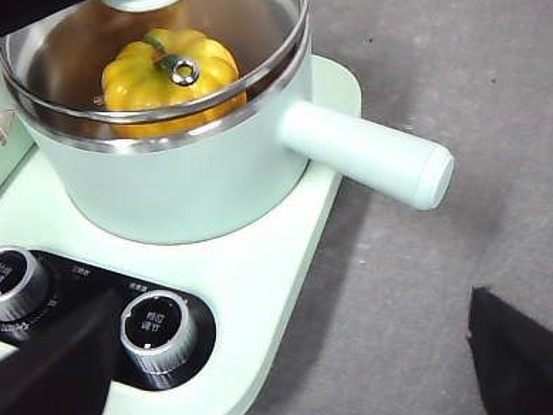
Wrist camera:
Query: Would the hand remain short of the knob @ (7, 282) following a 7.1 cm forward move along its axis? Answer in JSON.
Result: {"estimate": true}
Query: Left of the end effector or right of it, where's the knob @ (7, 282)? Answer in JSON.
Result: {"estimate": "left"}
